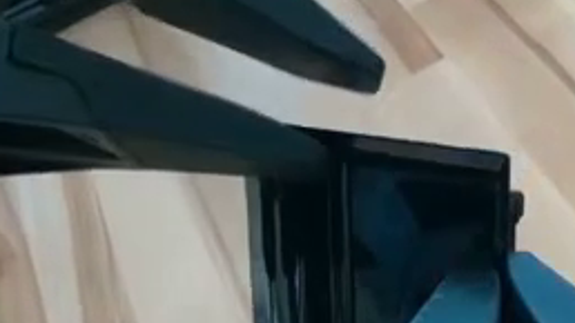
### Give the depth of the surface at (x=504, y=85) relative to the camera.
405 mm, roughly.

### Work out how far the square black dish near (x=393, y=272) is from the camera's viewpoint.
Roughly 124 mm from the viewpoint.

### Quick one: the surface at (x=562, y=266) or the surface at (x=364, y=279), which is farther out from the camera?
The surface at (x=562, y=266), by depth.

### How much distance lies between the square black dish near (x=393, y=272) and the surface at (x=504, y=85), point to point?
They're about 307 mm apart.

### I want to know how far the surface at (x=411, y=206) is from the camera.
Roughly 119 mm from the viewpoint.

